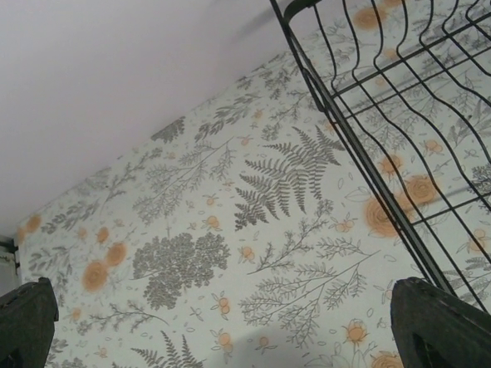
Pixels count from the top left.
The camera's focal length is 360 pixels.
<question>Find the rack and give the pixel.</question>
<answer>(442, 120)</answer>
